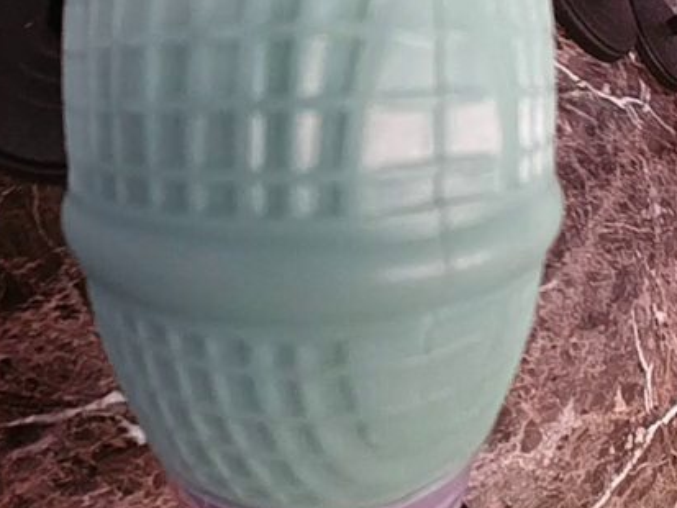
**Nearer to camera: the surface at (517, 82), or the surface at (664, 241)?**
The surface at (517, 82) is closer to the camera.

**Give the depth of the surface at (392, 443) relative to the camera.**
It's about 2.1 in away.

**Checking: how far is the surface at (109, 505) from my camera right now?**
Close to 6.8 in.

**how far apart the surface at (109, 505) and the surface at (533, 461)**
About 8.0 in apart.

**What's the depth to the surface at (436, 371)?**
Around 2.0 in.

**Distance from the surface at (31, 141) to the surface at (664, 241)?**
About 15.9 in, straight-line.

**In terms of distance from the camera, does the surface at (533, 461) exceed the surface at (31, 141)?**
yes

